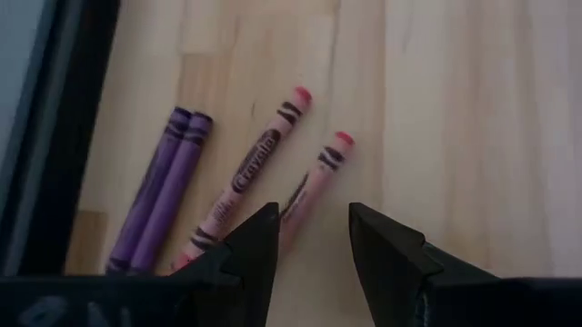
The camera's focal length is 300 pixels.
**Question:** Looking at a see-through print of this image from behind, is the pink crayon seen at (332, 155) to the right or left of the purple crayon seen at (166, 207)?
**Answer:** left

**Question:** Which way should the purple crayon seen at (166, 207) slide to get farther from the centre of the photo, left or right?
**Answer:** left

